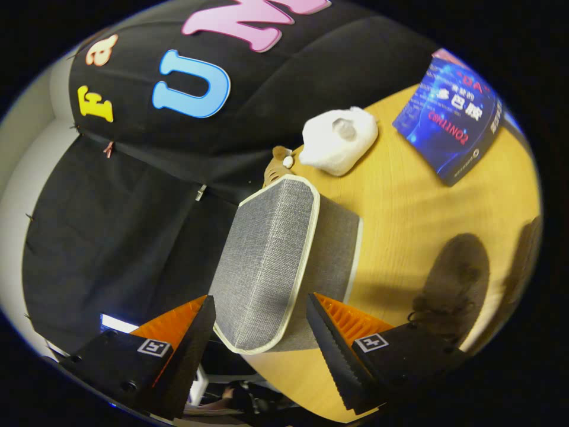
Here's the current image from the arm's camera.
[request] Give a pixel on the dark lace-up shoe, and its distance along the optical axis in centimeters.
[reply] Dark lace-up shoe not found.
[request] the spot at <152, 204> further from lens than the spot at <342, 340>
[reply] Yep.
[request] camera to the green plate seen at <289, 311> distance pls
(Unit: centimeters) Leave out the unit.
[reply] Green plate not found.
[request] How far from the camera would you say the grey fabric storage box is? (Unit: centimeters) Leave out the unit.
[reply] 21.9
[request] Find the wooden table and give the pixel.
[reply] <410, 201>
